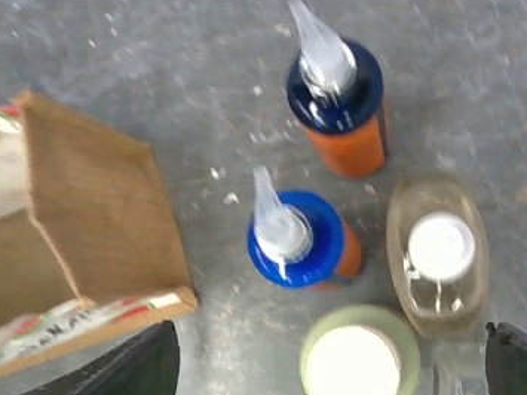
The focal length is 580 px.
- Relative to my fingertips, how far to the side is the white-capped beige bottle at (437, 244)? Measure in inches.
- right: 1.9 inches
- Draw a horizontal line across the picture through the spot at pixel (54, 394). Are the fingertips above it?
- yes
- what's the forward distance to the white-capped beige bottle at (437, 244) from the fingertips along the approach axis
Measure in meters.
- approximately 0.095 meters
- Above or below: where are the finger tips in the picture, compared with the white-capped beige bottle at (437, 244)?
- below
